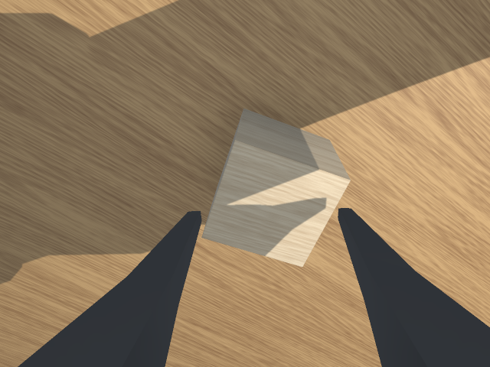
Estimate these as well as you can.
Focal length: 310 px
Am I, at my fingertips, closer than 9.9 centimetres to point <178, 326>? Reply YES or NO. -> NO
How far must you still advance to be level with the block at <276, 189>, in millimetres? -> about 15 millimetres
